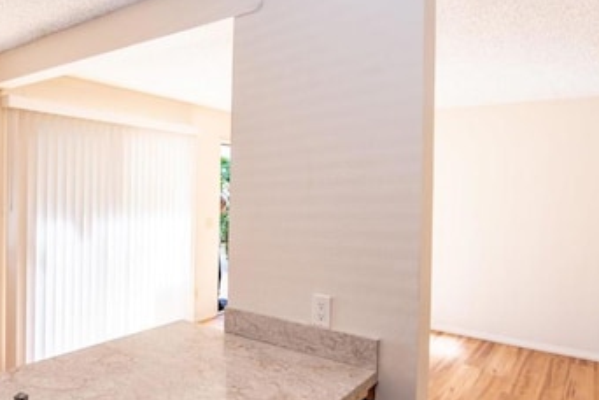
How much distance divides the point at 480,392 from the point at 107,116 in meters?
3.65

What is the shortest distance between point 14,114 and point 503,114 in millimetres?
4448

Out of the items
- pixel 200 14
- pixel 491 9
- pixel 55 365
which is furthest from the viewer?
pixel 491 9

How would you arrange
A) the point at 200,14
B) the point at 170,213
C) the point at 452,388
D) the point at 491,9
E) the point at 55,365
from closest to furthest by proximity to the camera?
the point at 55,365, the point at 200,14, the point at 491,9, the point at 452,388, the point at 170,213

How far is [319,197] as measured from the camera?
1569 millimetres

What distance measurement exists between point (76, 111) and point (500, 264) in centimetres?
423

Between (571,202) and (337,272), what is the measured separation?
146 inches

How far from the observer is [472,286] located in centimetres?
488

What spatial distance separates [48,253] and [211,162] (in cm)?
206

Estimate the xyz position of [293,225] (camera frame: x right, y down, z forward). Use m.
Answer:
(-0.03, 0.09, 1.63)

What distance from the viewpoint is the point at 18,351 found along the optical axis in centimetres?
308

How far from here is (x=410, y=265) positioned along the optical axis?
1395 millimetres

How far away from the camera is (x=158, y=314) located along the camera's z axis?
419cm

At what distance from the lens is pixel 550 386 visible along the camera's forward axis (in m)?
3.66

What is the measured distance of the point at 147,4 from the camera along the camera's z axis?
2.06 m

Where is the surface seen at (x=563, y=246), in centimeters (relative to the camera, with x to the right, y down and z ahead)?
(242, 43, 443)

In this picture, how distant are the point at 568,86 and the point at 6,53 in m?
4.40

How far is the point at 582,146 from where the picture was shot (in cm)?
436

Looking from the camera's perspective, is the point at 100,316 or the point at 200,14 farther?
the point at 100,316

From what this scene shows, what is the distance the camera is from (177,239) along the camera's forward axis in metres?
4.39

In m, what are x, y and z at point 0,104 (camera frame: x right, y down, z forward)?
(-2.20, -0.70, 3.04)

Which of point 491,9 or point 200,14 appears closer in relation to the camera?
point 200,14

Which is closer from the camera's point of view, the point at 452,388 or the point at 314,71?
the point at 314,71
